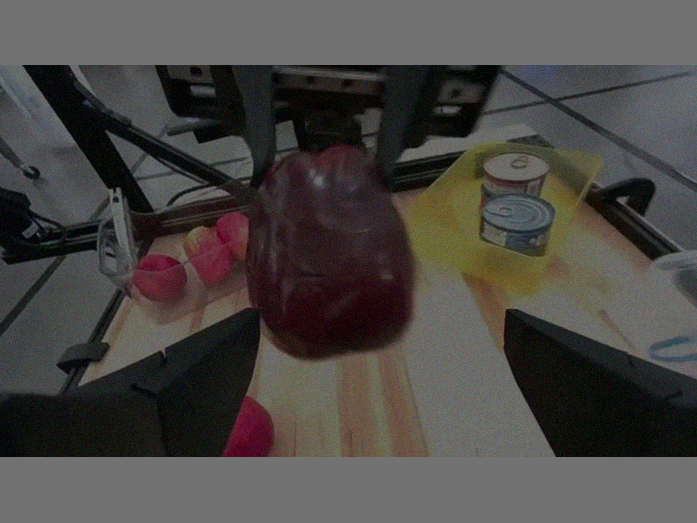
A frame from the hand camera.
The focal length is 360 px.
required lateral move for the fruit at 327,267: left
